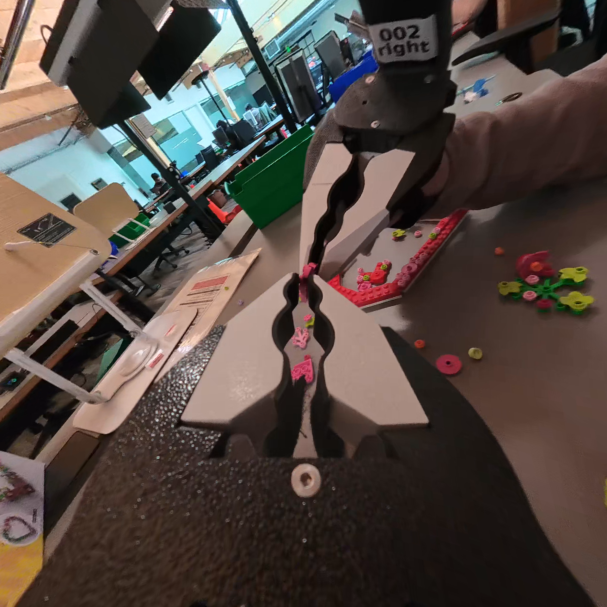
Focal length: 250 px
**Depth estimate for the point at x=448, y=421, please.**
about 6.4 cm

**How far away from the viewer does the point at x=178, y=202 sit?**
about 216.4 cm

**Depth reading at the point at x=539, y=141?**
about 20.6 cm

